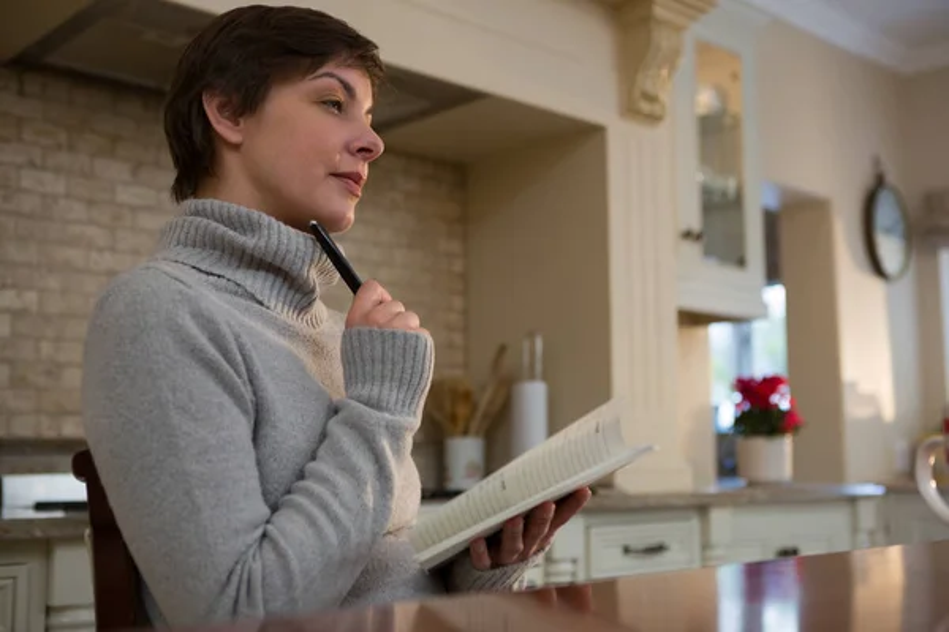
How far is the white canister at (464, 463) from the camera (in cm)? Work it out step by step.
Edge pixels: (464, 435), (464, 490)
True size ≈ 14.6 cm
Size in pixels = 490 - 435 = 55 px
Focal length ≈ 1090 px
Distance = focal length · true size / size in pixels = 1090 · 14.6 / 55 = 289.3 cm
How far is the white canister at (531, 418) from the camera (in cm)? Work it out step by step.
Edge pixels: (528, 380), (529, 450)
True size ≈ 18.5 cm
Size in pixels = √((529 - 528)² + (450 - 380)²) = 70 px
Distance = focal length · true size / size in pixels = 1090 · 18.5 / 70 = 288.1 cm
